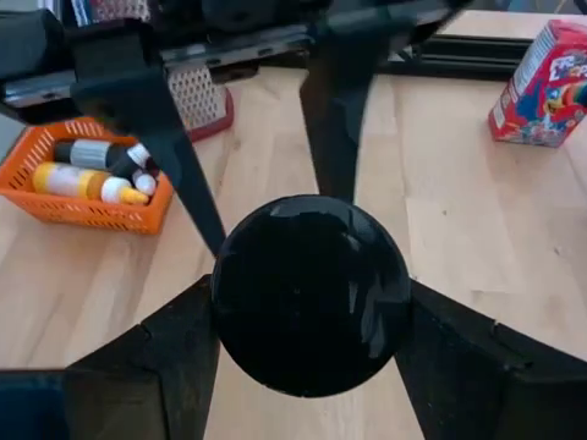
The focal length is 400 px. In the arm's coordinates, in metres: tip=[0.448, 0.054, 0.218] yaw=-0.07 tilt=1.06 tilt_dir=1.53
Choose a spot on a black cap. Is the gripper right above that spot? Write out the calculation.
Black cap: pixel (310, 297)
Where the gripper would land: (300, 288)
Error right in the image ≈ 0.001 m
Error up in the image ≈ -0.012 m
Image right, in the arm's axes = (cos(yaw), sin(yaw)) = (cos(-0.07), sin(-0.07)) = (0.998, -0.070)
Image up, in the arm's axes = (-sin(yaw), cos(yaw)) = (0.070, 0.998)
Move = error right × image right + error up × image up = 0.001 × (0.998, -0.070) + (-0.012) × (0.070, 0.998) = (0.000, -0.012) m
New position = tip + move = (0.448, 0.054) + (0.000, -0.012) = (0.448, 0.042) m
Length of the move = √(0.000² + (-0.012)²) = 0.012 m
Lined up (within 0.02 m)? 0.012 < 0.02, so yes
